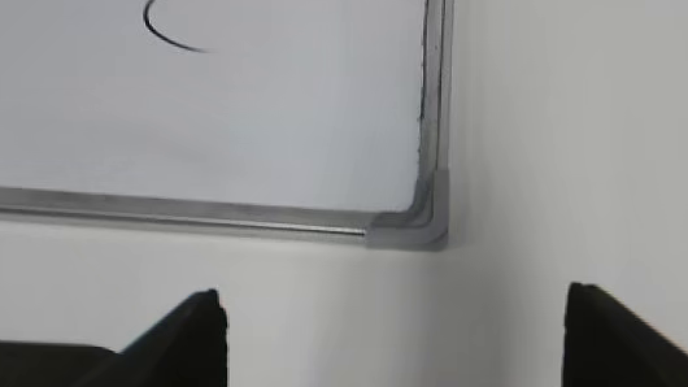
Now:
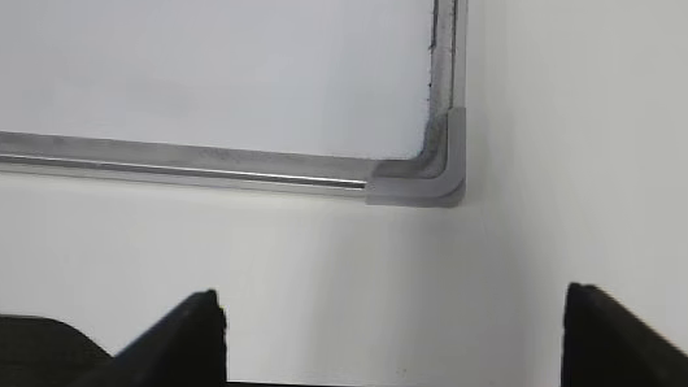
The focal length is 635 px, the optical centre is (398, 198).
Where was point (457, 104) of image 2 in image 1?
[441, 166]
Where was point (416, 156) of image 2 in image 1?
[407, 209]
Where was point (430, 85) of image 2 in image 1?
[419, 150]
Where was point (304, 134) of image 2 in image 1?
[313, 191]
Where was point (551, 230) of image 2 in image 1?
[520, 271]
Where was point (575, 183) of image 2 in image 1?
[540, 231]
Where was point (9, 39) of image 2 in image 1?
[67, 112]
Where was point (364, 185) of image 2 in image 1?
[363, 233]
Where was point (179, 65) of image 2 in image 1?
[209, 134]
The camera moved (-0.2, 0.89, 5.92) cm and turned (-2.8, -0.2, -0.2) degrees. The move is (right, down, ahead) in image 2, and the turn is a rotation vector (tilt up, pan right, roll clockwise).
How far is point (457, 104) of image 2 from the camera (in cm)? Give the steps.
Same point in image 1: (441, 166)
Lens distortion: small
Corrected for the turn = (441, 166) rotated by (2.8, 0.2, 0.2) degrees = (444, 135)
Shift in y = 135 − 104 = 31 px
Pixels from centre = 135 − 198 = -63 px
Depth = (focal length × move down − pixels from centre × move ahead) ÷ shift = (635 × 0.89 − (-63) × 5.92) ÷ 31 = (565.15 − (-372.96)) ÷ 31 = 938.11 ÷ 31 = 30.3 cm
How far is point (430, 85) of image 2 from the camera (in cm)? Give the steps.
Same point in image 1: (419, 150)
Lens distortion: small
Corrected for the turn = (419, 150) rotated by (2.8, 0.2, 0.2) degrees = (422, 119)
Shift in y = 119 − 85 = 34 px
Pixels from centre = 119 − 198 = -79 px
Depth = (focal length × move down − pixels from centre × move ahead) ÷ shift = (635 × 0.89 − (-79) × 5.92) ÷ 34 = (565.15 − (-467.68)) ÷ 34 = 1032.83 ÷ 34 = 30.4 cm
